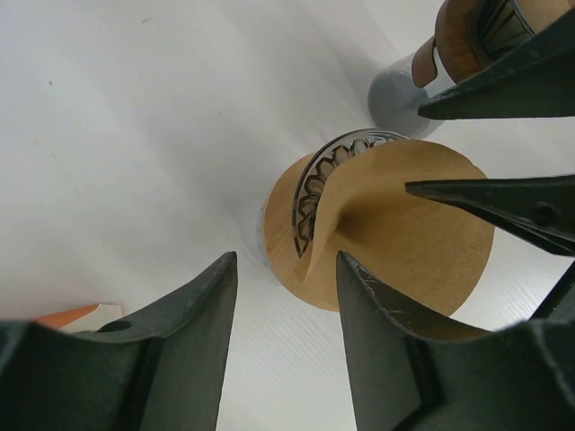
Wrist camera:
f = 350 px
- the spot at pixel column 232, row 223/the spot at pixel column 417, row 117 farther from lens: The spot at pixel column 417, row 117.
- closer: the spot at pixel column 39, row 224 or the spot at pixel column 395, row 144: The spot at pixel column 395, row 144.
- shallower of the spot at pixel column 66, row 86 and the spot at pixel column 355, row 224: The spot at pixel column 355, row 224.
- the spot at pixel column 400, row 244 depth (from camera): 226 millimetres.
